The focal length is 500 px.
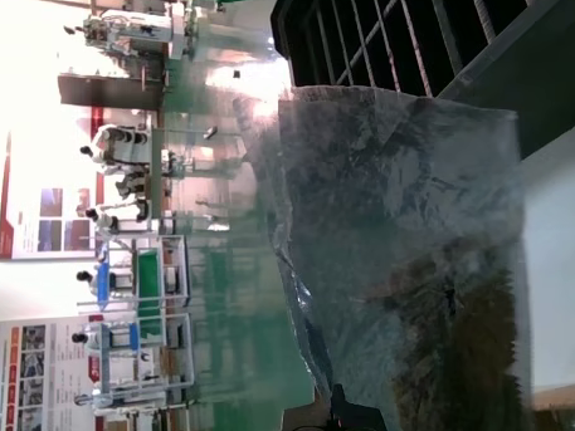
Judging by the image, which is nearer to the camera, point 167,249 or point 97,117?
point 167,249

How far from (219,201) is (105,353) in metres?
2.630

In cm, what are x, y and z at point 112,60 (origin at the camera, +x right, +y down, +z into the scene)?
(-234.6, -208.1, 674.3)

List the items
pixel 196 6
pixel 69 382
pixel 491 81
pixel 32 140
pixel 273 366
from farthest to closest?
pixel 32 140 > pixel 69 382 > pixel 196 6 > pixel 273 366 > pixel 491 81

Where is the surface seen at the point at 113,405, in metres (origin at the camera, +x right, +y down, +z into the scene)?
(-2.054, 2.253, 5.899)

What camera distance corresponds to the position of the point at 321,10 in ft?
2.048

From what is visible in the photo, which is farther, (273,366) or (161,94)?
(161,94)

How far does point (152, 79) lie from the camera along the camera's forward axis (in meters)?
6.757

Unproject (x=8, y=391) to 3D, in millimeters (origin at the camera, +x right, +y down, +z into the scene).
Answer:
(-3394, 2145, 6092)

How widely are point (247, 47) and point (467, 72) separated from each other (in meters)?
3.806

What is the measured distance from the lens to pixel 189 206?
621.3cm

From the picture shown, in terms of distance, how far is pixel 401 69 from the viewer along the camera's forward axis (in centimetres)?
47.4

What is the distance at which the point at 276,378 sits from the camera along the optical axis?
3457 mm

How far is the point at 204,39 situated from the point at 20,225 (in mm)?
3568

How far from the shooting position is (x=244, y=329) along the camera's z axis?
4.146m

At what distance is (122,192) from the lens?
463.3 centimetres

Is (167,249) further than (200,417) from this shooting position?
Yes

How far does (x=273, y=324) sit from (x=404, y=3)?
3.217 m

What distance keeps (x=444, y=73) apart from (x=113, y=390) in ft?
20.684

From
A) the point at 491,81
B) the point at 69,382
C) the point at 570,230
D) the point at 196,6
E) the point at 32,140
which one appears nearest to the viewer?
the point at 491,81

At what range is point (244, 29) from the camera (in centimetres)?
399.6

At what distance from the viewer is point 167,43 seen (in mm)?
5667

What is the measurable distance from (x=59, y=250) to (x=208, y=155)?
2.806m
